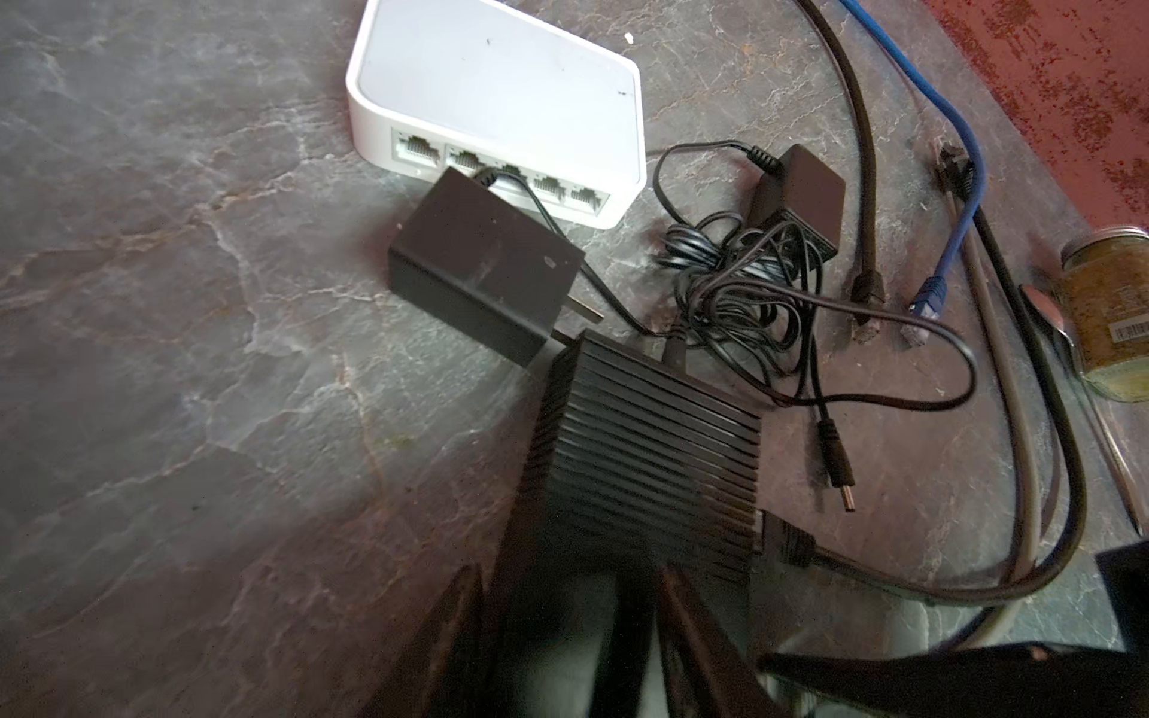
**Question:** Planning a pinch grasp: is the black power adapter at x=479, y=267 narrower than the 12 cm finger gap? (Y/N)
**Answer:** Y.

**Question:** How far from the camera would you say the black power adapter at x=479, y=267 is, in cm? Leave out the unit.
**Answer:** 11.4

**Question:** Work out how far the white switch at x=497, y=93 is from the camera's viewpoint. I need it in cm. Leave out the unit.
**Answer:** 14.1

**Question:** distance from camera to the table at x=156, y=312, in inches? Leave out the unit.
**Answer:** 4.1

